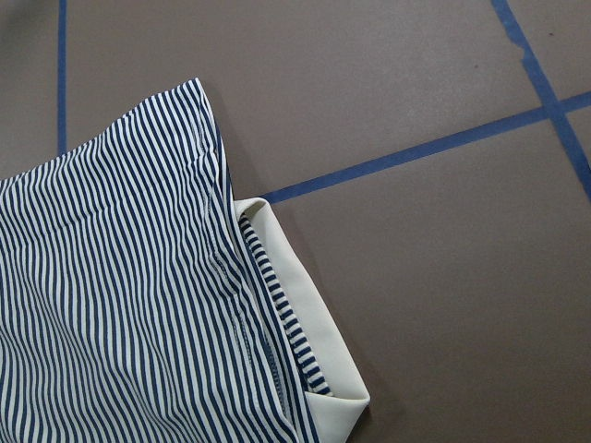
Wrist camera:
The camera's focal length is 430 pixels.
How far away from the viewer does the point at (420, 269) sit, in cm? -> It's about 27.8 centimetres away.
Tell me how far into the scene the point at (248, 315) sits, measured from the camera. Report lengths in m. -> 0.287 metres.
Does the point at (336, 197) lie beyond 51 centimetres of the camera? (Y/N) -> N.
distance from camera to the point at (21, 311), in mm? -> That's 348 millimetres.
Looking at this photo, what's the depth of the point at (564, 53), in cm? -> The camera is 29.6 centimetres from the point at (564, 53).
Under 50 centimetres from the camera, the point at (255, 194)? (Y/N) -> Y.
